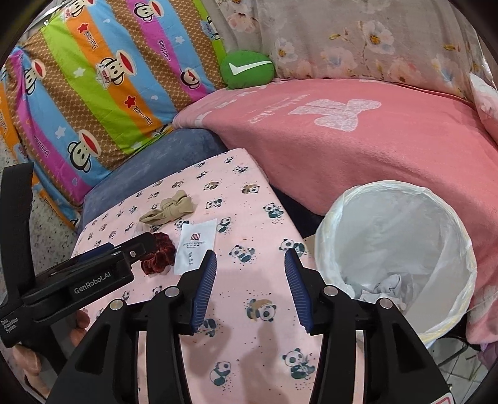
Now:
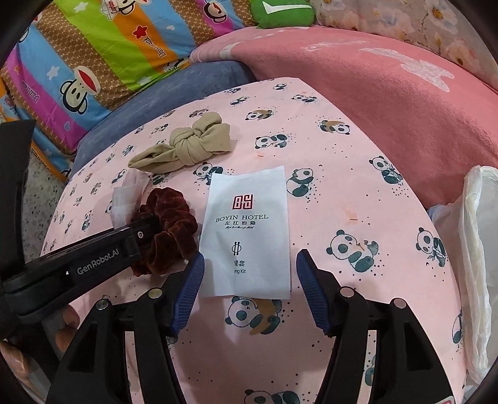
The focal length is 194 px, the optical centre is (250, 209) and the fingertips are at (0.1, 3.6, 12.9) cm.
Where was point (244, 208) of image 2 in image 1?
[195, 239]
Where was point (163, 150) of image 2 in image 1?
[157, 212]
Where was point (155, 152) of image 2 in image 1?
[153, 214]
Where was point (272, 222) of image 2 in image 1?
[206, 244]
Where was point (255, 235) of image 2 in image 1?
[198, 250]
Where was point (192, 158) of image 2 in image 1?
[173, 216]
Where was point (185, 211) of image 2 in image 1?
[169, 242]
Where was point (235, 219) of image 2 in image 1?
[190, 244]
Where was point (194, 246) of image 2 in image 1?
[173, 257]
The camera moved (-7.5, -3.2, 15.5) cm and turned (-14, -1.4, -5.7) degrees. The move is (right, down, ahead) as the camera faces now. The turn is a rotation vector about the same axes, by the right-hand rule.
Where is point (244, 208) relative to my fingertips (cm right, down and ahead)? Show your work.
Match in image 1: (195, 239)
Lens distortion: too large to triangulate
Estimated depth ~ 14.4 cm
Right of the camera = (x - centre x) * depth / focal length = (244 - 250) * 14.4 / 194 = -0.4 cm
Down from the camera = (y - centre y) * depth / focal length = (208 - 209) * 14.4 / 194 = -0.1 cm
Offset = (right, down, depth) - fingertips = (-0.4, -0.1, 14.4) - (0.1, 3.6, 12.9) = (-0.5, -3.7, 1.5) cm
Between the fingers? no
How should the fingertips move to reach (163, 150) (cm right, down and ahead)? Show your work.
Match in image 1: (157, 212)
Lens distortion: too large to triangulate
Estimated depth ~ 18.1 cm
Right of the camera ~ -9.1 cm
Down from the camera ~ -6.2 cm
Offset = (right, down, depth) - fingertips = (-9.1, -6.2, 18.1) - (0.1, 3.6, 12.9) = (-9.2, -9.8, 5.2) cm
Between the fingers? no
